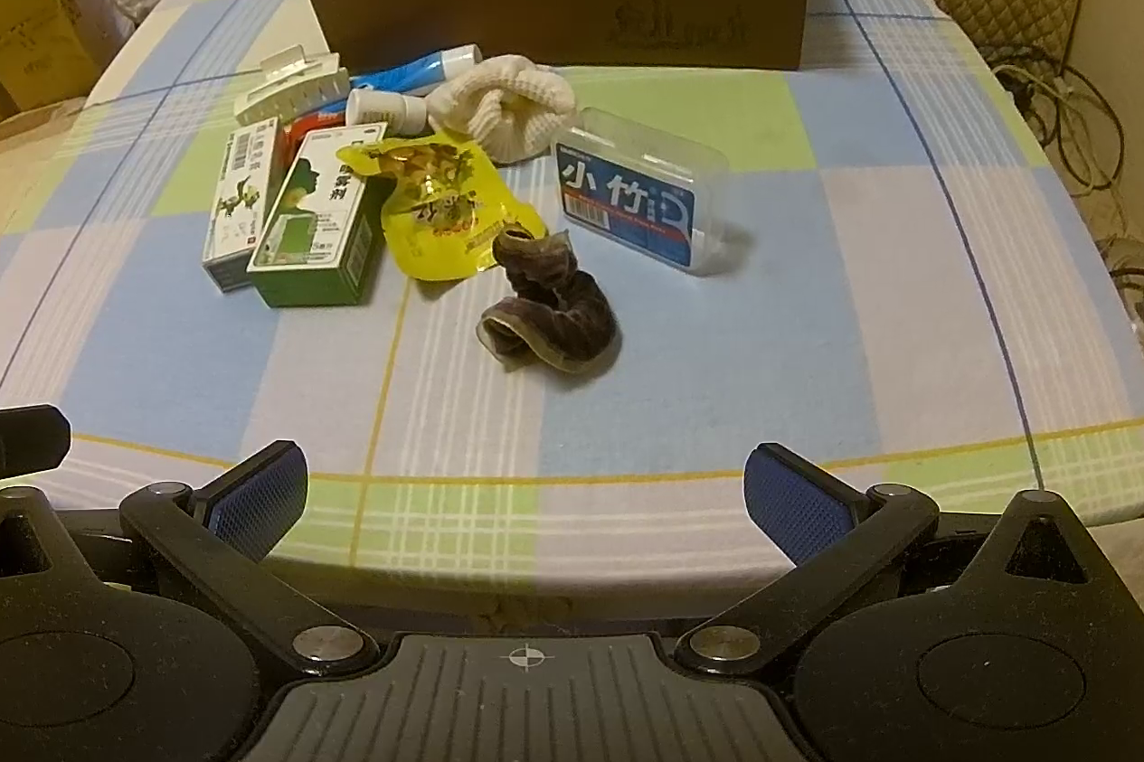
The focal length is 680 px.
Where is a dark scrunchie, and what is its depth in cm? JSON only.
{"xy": [549, 308], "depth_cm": 28.3}
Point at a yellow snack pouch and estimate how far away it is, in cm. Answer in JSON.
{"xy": [441, 212], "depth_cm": 35.2}
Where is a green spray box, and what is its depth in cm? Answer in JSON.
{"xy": [318, 230], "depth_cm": 34.2}
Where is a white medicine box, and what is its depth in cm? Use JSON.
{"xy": [242, 195], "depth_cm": 38.0}
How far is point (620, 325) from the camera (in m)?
0.313
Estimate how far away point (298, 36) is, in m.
0.552
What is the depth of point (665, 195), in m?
0.295
